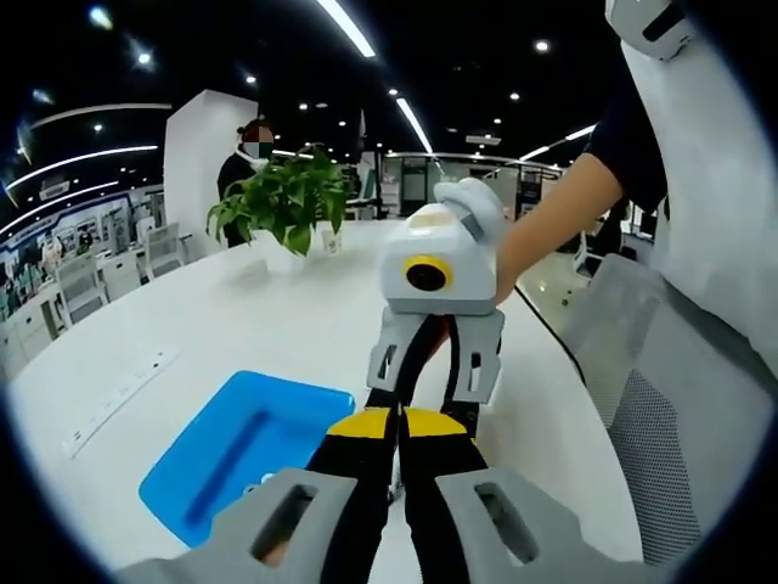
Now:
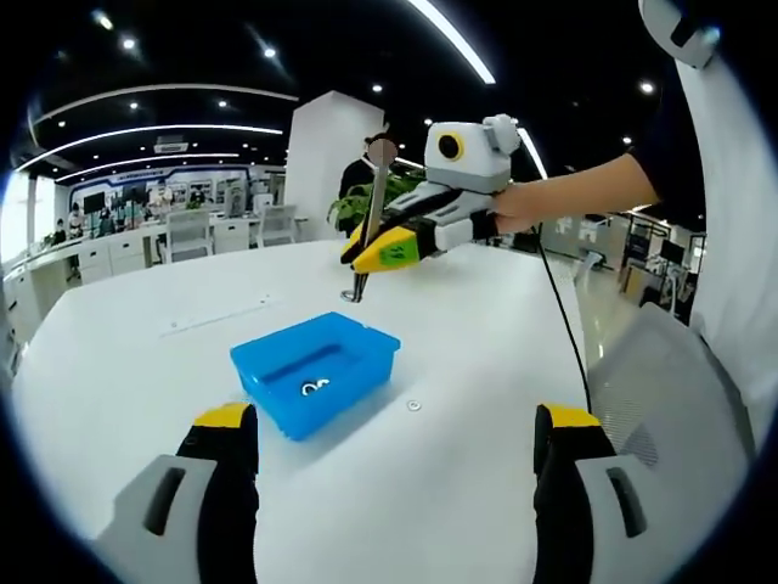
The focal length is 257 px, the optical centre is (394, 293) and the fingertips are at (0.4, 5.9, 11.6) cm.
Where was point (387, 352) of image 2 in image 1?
[333, 409]
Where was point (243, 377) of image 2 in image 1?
[167, 525]
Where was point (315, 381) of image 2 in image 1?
[257, 480]
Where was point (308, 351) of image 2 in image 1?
[228, 436]
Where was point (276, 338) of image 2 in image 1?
[185, 443]
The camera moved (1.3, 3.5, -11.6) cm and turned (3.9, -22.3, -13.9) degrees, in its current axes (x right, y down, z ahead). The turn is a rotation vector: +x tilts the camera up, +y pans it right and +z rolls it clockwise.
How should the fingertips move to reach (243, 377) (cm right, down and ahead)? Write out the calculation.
In image 1: (167, 525)
Lens distortion: too large to triangulate
Estimated depth ≈ 21.8 cm
Right of the camera ≈ -15.2 cm
Down from the camera ≈ 8.5 cm
From the fingertips = (right, down, depth) - fingertips = (-15.2, 8.5, 21.8) - (0.4, 5.9, 11.6) = (-15.6, 2.6, 10.2) cm
Between the fingers? no
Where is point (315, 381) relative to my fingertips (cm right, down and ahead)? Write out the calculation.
In image 1: (257, 480)
Lens distortion: too large to triangulate
Estimated depth ≈ 28.3 cm
Right of the camera ≈ -9.4 cm
Down from the camera ≈ 10.4 cm
From the fingertips = (right, down, depth) - fingertips = (-9.4, 10.4, 28.3) - (0.4, 5.9, 11.6) = (-9.8, 4.5, 16.7) cm
Between the fingers? no
